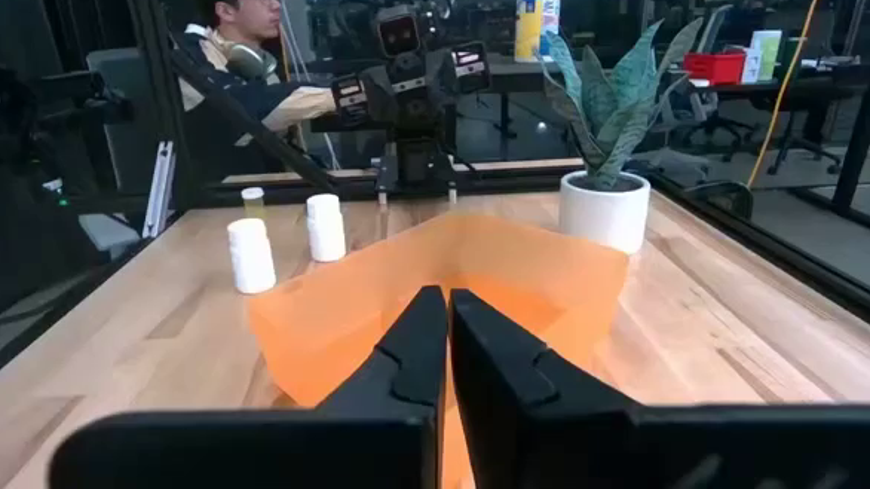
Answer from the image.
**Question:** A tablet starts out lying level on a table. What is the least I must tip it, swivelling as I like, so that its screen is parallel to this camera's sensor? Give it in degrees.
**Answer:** 65°.

